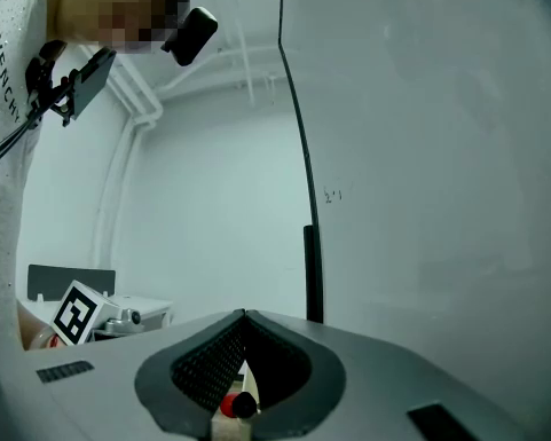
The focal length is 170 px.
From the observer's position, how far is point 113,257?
1.336m

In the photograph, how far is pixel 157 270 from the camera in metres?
1.477

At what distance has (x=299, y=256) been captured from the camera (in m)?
1.600

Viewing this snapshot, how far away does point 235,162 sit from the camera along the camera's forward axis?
178.1 cm

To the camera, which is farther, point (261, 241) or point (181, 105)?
point (181, 105)

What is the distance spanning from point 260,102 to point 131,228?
225.5 centimetres

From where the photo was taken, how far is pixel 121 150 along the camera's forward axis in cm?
146.0

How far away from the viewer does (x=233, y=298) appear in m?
1.486

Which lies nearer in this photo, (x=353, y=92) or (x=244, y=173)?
(x=353, y=92)

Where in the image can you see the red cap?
(228, 401)

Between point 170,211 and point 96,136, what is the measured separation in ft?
3.913

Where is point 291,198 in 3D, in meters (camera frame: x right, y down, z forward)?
(0.160, -0.214, 1.714)

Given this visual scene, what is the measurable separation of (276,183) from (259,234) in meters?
0.540

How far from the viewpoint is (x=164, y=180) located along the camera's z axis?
169.9cm

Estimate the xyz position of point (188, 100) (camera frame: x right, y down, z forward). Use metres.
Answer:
(-1.206, -1.788, 2.017)

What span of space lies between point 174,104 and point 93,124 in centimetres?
125.9

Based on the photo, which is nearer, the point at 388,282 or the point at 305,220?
the point at 388,282

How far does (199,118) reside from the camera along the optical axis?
1.926 m
